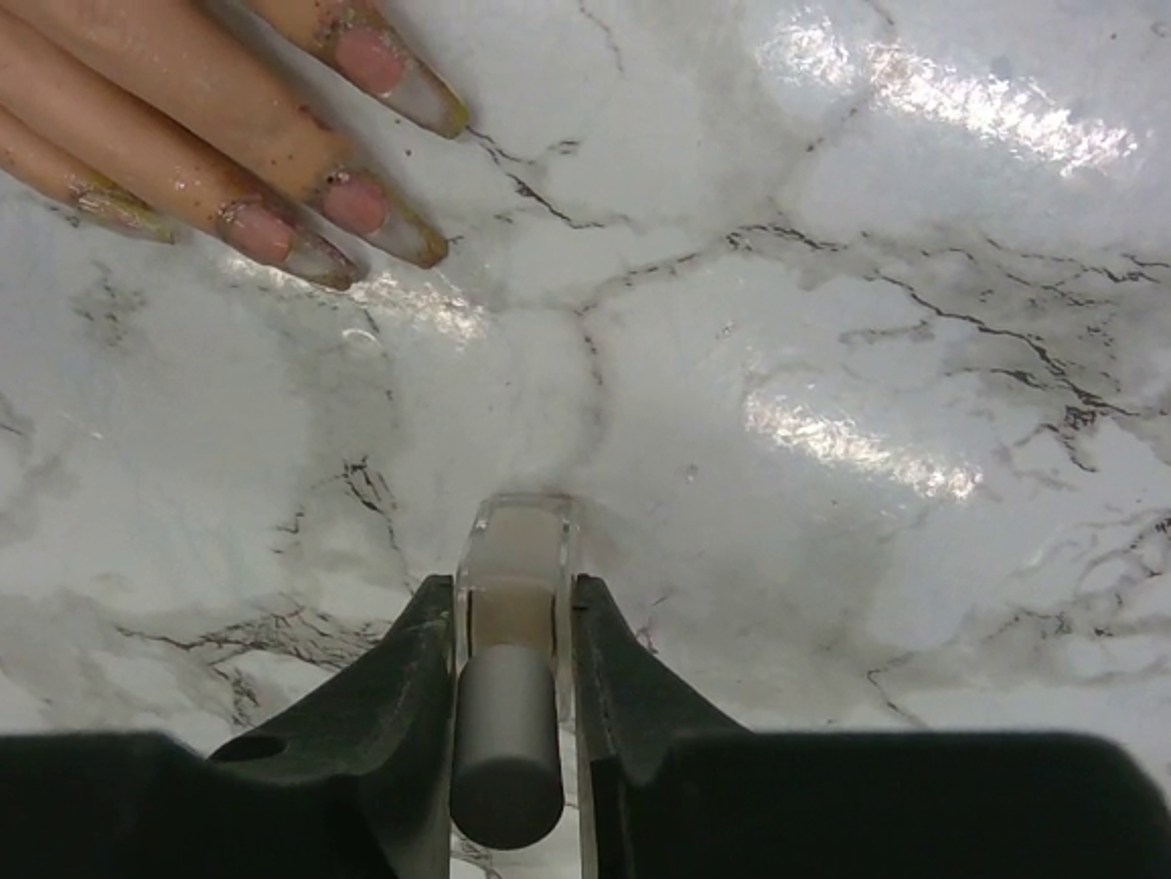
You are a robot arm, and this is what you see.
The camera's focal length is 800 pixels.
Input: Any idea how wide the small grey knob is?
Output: ~0.6 inches
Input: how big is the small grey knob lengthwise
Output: ~1.2 inches
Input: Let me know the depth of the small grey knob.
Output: ~4.1 inches
